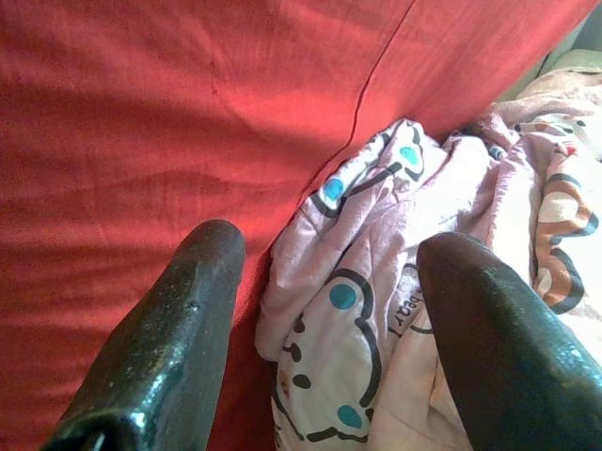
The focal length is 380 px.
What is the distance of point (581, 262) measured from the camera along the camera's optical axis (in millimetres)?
368

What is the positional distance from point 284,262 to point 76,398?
0.346 m

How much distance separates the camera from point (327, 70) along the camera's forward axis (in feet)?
0.631

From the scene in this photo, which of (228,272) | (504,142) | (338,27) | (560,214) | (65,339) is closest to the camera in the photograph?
(228,272)

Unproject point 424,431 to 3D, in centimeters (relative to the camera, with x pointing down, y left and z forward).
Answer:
(18.6, -11.1, 34.0)

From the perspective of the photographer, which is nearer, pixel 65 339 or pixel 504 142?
pixel 65 339

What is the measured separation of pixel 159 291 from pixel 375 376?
0.355m

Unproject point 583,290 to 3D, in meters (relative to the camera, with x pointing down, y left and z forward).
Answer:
(0.061, -0.264, 0.352)

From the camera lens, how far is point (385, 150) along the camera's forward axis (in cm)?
43.8

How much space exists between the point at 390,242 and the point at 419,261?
0.946 ft

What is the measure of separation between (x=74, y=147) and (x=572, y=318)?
0.401 metres

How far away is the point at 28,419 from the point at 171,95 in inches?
9.74

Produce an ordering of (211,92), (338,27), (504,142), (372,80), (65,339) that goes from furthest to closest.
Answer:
(504,142)
(372,80)
(65,339)
(338,27)
(211,92)

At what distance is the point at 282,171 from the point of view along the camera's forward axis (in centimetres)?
24.5

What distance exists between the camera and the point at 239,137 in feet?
0.580

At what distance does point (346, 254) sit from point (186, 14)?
1.018 ft

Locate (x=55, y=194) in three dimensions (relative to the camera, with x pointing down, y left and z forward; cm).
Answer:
(-1.1, 8.6, 13.3)

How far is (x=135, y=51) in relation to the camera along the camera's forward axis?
115mm

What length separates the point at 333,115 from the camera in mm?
229

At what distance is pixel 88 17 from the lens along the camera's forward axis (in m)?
0.102

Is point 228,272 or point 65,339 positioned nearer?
point 228,272

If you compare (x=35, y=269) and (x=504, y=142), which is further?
(x=504, y=142)

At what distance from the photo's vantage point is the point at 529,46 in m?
0.537
